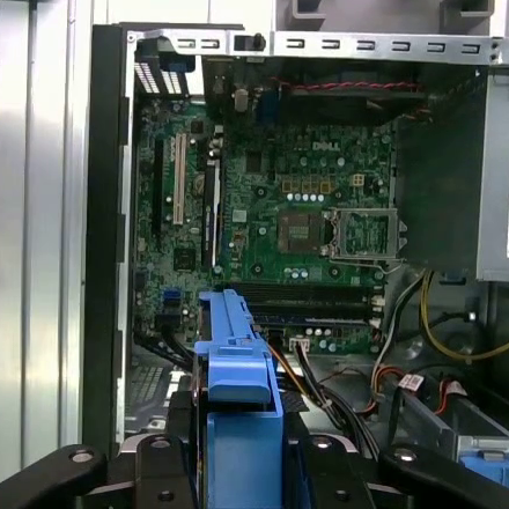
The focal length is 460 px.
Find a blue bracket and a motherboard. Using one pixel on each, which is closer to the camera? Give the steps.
Blue bracket: at (245, 410), depth ≈ 13.1 cm
Motherboard: at (271, 213), depth ≈ 44.6 cm
Depths: 13.1 < 44.6
Closer: blue bracket
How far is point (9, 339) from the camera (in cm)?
47.7
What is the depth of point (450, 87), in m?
0.34
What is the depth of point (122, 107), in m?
0.29
